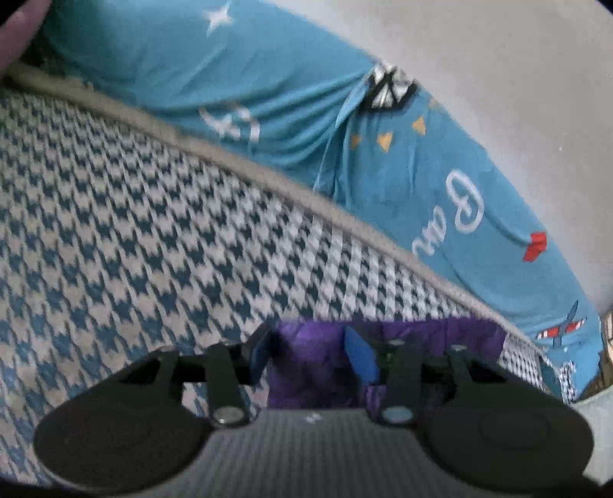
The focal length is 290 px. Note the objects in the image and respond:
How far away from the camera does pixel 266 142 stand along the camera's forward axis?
269mm

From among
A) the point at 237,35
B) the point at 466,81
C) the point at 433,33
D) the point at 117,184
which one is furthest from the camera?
the point at 466,81

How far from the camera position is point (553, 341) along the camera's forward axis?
428 mm

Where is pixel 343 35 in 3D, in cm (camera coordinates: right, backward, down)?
(3.6, -25.6, -27.1)

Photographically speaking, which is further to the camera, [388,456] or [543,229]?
[543,229]

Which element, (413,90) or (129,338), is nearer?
(129,338)

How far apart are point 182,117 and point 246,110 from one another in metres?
0.067

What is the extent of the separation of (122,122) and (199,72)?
0.343ft

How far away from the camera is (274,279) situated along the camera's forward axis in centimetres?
18.7

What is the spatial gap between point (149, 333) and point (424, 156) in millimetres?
301

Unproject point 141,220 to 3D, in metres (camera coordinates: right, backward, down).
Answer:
(-0.108, -0.155, -0.028)

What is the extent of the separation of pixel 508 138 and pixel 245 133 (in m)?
0.376

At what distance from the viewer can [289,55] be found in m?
0.233

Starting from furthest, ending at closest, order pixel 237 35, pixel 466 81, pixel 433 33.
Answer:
1. pixel 466 81
2. pixel 433 33
3. pixel 237 35

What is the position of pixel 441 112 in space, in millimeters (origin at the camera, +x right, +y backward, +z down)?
(140, -260, -167)

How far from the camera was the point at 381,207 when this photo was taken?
0.311 meters

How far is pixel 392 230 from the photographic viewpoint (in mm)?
326

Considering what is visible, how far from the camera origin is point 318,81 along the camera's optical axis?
24.6cm

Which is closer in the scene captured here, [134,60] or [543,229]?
[134,60]

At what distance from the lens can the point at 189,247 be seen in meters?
0.164

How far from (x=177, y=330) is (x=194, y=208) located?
87mm

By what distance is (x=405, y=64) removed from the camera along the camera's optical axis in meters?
0.294

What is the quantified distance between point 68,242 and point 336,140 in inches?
10.06
